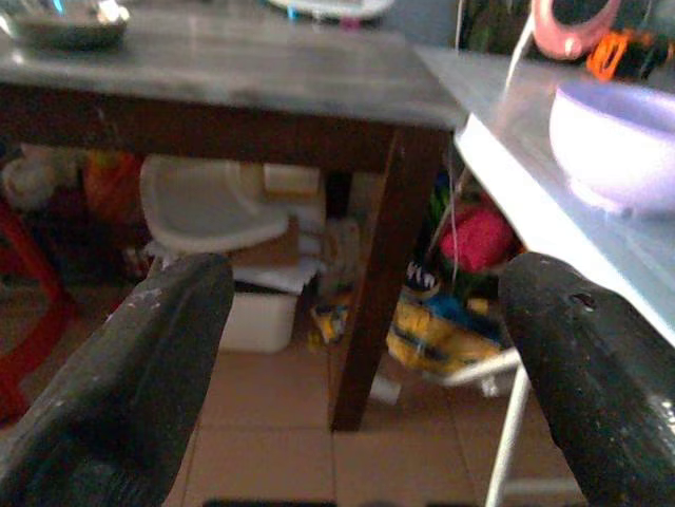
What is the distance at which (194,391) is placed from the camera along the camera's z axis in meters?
0.078

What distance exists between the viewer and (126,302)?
7.1cm

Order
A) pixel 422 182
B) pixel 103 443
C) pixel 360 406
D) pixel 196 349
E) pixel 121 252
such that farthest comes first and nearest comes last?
pixel 121 252, pixel 360 406, pixel 422 182, pixel 196 349, pixel 103 443

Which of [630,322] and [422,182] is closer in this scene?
[630,322]

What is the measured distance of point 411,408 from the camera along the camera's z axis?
0.956 m

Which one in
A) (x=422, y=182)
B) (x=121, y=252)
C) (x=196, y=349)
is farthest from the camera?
(x=121, y=252)

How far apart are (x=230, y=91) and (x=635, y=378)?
426 mm

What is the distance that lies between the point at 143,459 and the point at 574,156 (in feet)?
1.049

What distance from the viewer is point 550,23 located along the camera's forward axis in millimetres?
667

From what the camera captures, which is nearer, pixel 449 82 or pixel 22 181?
pixel 449 82

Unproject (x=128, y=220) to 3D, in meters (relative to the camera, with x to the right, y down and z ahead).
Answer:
(-0.521, -0.087, 1.038)

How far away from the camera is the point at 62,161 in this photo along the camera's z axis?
945 mm

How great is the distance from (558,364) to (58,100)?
1.609ft

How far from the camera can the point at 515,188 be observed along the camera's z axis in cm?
36.0

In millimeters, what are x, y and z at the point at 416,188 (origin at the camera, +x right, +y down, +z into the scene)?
(89, -81, 516)

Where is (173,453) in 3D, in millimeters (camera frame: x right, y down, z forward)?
(-28, 33, 71)

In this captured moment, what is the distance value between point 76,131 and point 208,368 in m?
0.457

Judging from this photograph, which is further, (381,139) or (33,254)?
(33,254)

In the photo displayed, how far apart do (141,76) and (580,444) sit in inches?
17.97

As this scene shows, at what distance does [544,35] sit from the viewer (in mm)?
686

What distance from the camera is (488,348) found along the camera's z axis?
2.722 ft

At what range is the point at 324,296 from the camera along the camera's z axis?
1116 mm

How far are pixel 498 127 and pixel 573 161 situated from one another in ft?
0.437
